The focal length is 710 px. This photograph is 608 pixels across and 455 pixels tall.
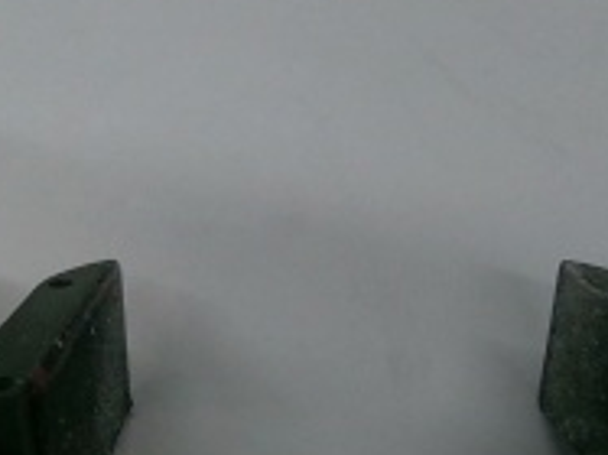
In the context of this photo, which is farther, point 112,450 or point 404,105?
point 404,105

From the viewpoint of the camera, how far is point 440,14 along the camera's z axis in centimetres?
15.1

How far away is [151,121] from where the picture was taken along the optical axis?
0.133 m

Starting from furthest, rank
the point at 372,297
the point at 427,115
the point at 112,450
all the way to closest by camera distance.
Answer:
the point at 427,115 > the point at 372,297 > the point at 112,450

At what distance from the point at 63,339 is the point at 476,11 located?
0.115m

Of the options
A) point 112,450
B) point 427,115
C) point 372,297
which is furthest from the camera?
point 427,115

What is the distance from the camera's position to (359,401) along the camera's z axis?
0.105 m

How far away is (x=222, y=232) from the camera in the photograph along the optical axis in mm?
120

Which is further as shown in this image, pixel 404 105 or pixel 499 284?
pixel 404 105

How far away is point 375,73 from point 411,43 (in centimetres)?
1.1

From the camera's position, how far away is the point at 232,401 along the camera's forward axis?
104 millimetres

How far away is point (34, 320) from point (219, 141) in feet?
0.206

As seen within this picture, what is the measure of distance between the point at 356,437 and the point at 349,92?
0.067 meters

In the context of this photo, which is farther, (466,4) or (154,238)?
(466,4)

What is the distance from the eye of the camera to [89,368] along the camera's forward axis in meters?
0.077

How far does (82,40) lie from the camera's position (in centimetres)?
14.4

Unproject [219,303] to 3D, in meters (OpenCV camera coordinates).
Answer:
(-0.014, 0.012, 0.113)

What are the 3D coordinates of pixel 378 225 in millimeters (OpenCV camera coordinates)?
(13, 0, 122)

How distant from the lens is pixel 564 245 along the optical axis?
0.121 meters

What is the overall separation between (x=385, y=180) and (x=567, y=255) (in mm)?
33

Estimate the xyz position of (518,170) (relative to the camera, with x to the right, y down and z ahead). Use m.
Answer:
(0.038, -0.010, 0.129)

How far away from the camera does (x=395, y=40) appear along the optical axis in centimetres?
14.7

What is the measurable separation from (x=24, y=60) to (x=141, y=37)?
0.077ft
